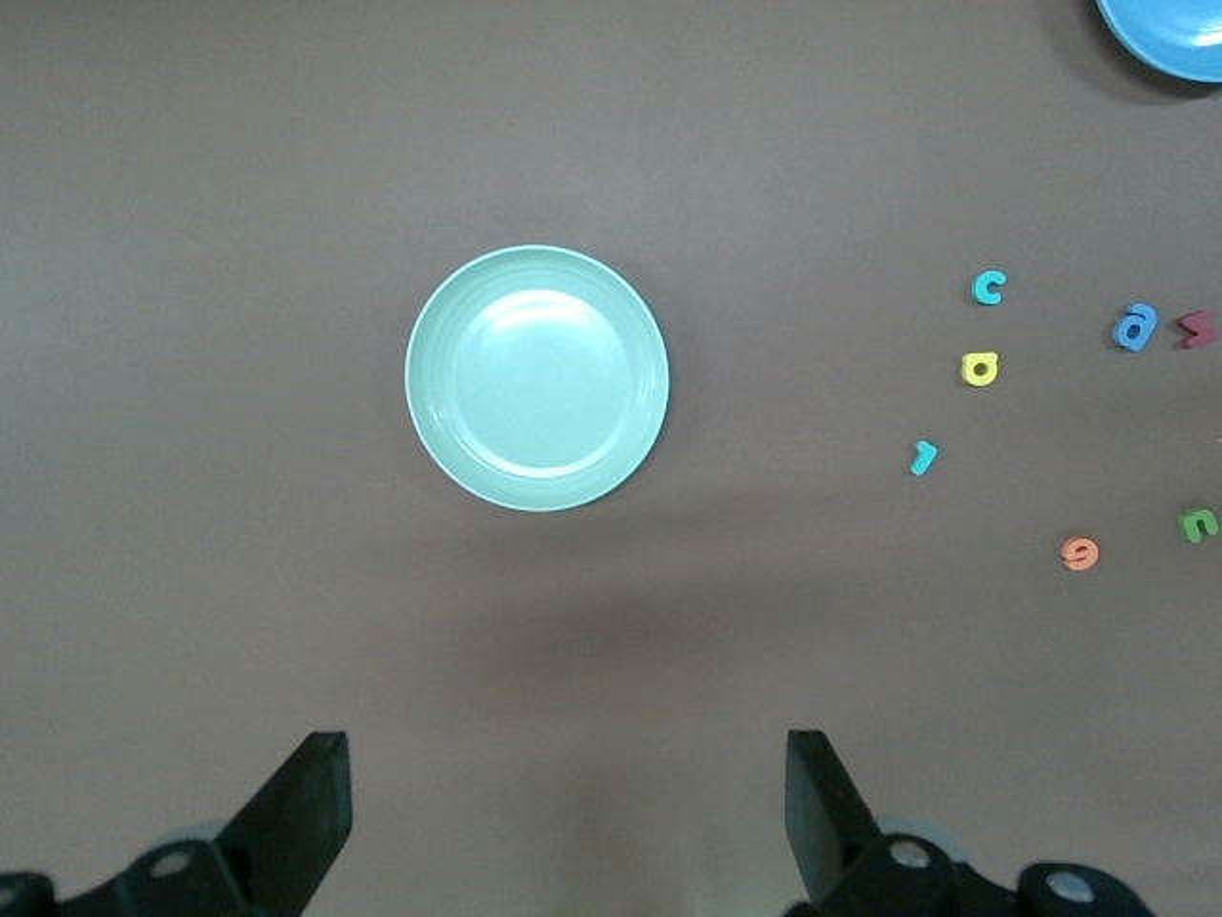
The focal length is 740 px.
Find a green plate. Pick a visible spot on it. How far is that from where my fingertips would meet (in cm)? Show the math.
Where the fingertips would meet: pixel (570, 746), depth ≈ 16.4 cm
Green plate: pixel (537, 377), depth ≈ 56.8 cm
Ahead = object depth - fingertip depth = 56.8 - 16.4 = 40.4 cm
Right of the fingertips ≈ -5.1 cm
Down from the fingertips ≈ -13.1 cm
Total distance = √(ahead² + right² + down²) = √(40.4² + (-5.1)² + (-13.1)²) = 42.8 cm
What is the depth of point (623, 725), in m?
0.620
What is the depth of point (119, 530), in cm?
60.0
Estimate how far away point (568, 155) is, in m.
0.545
